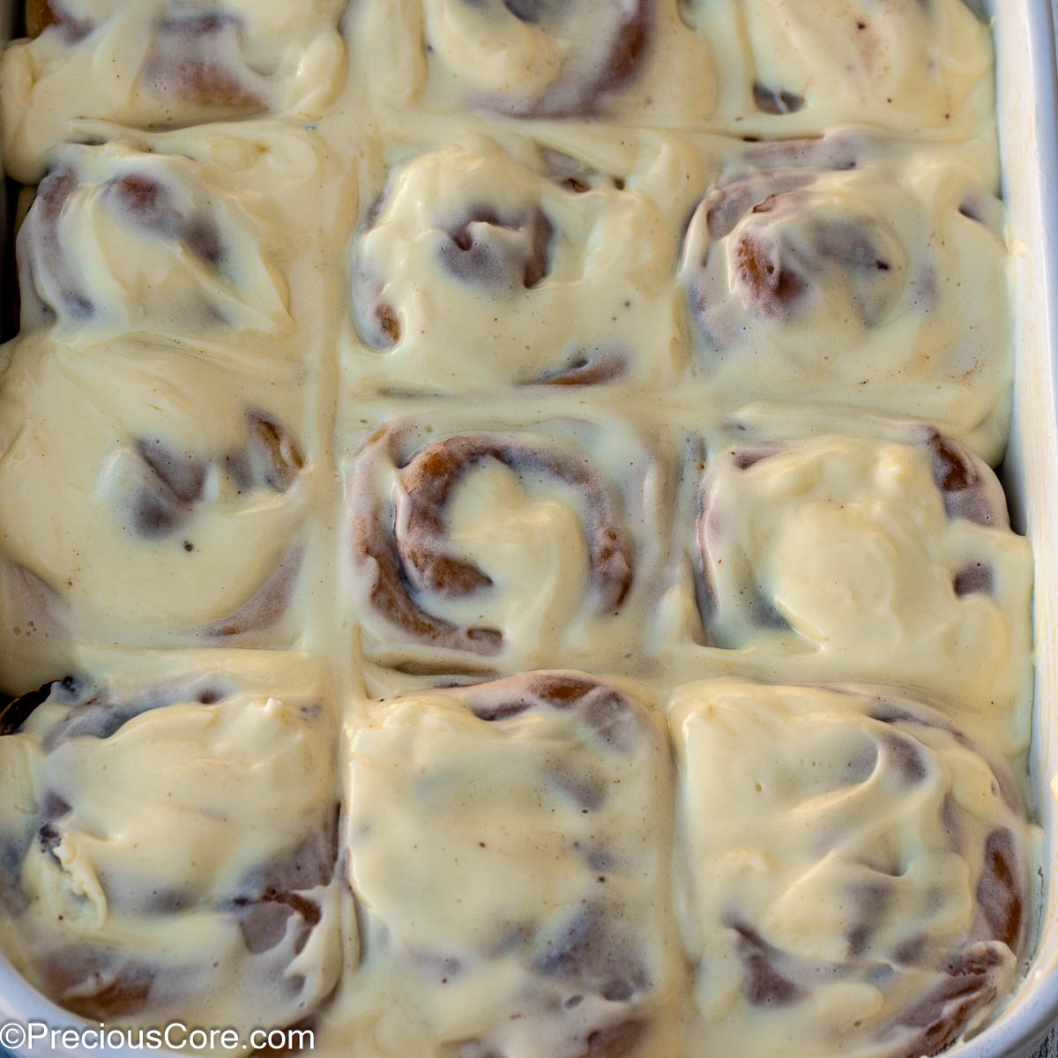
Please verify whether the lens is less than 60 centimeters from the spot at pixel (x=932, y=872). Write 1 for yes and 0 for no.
1

